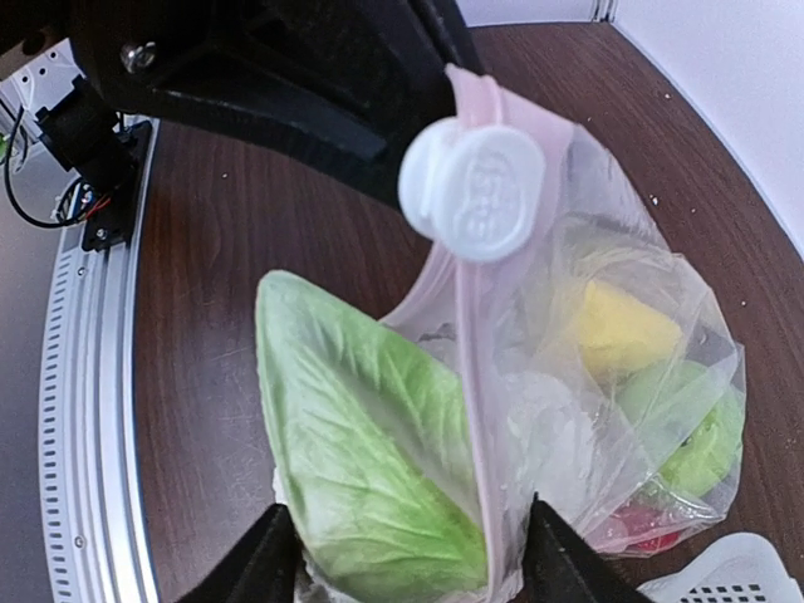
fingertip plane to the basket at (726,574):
0.9 in.
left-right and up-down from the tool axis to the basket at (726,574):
7.2 in to the right, 4.9 in down.
